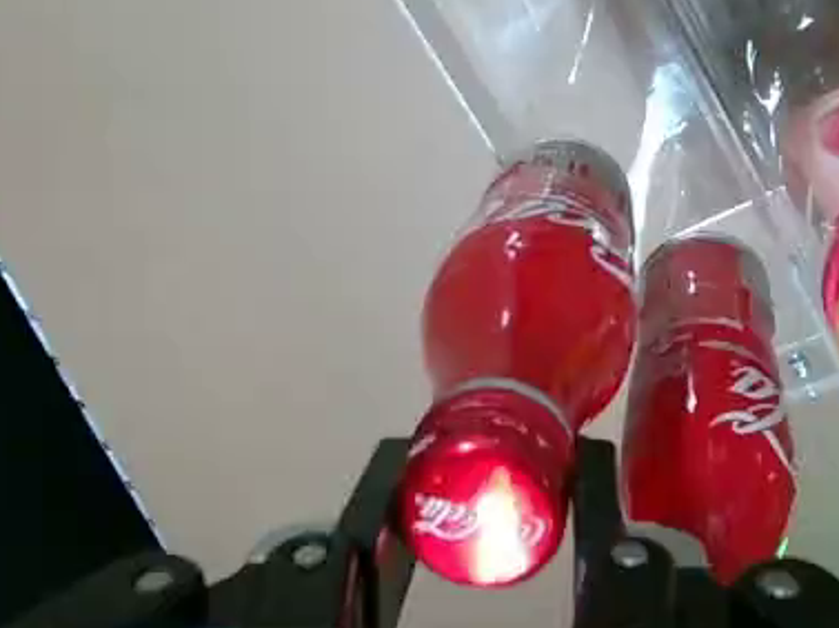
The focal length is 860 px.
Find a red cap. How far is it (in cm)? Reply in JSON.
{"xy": [491, 447], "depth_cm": 13.1}
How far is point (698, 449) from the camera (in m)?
0.237
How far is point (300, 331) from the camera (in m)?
0.584
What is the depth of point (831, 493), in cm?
58.2
